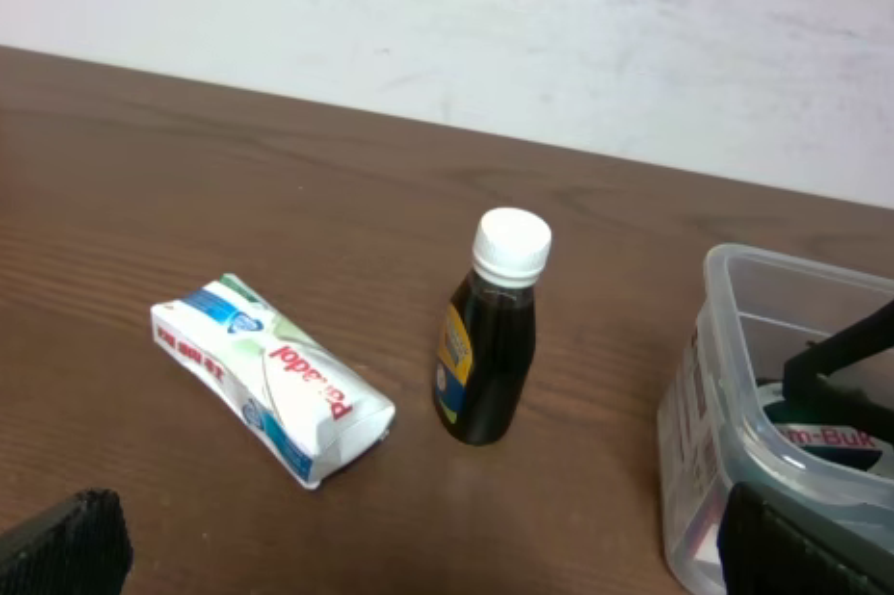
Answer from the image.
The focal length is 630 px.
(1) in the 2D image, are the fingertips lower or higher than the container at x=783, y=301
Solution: Lower.
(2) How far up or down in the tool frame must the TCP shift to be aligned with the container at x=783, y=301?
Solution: Down: 5.6 cm.
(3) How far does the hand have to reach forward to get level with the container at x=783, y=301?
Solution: 18.6 cm.
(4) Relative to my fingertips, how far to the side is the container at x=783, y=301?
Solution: Right: 17.3 cm.
